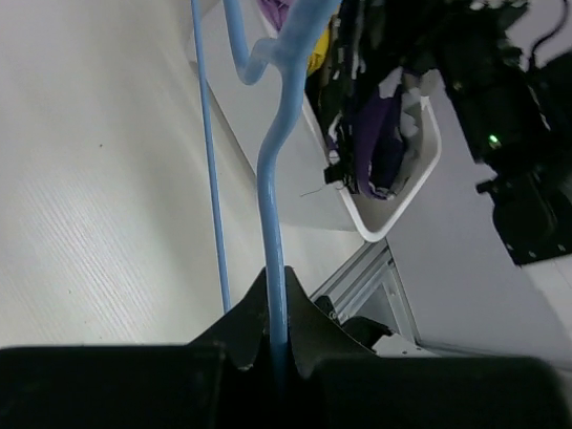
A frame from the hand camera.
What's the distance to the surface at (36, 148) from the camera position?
It's about 15.5 in away.
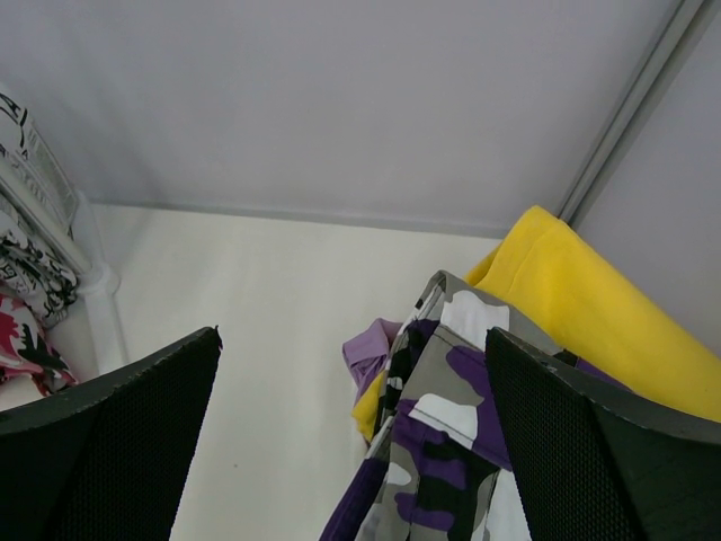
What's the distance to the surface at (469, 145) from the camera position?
It's about 23.7 in away.
